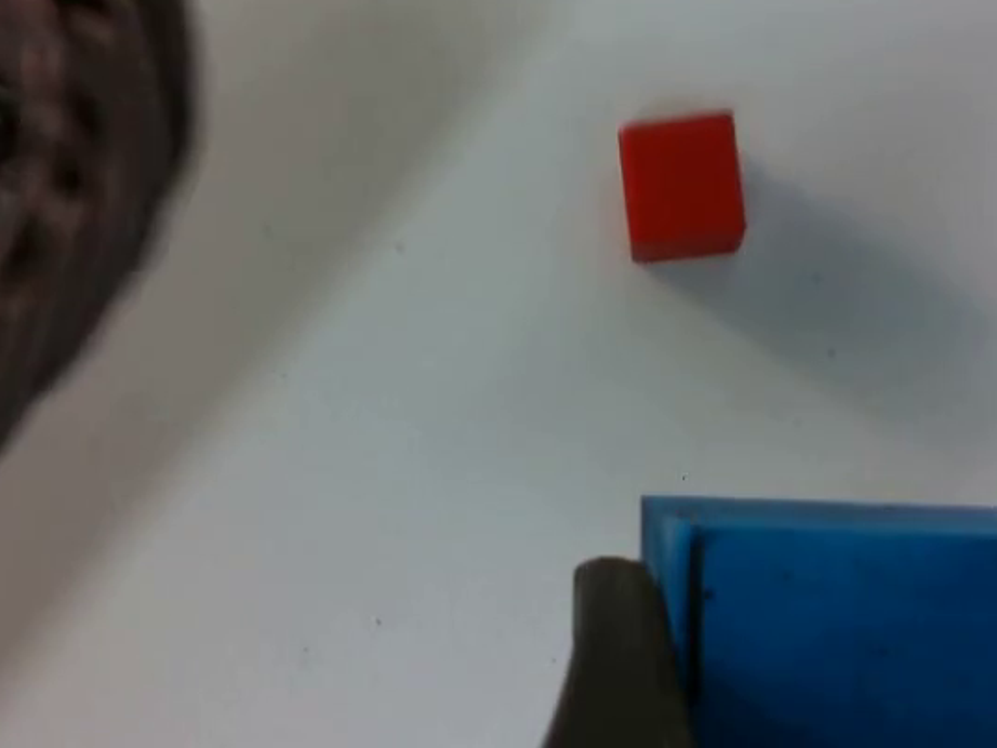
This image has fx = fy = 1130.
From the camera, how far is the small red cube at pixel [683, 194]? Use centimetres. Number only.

27.8

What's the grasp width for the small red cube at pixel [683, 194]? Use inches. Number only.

1.1

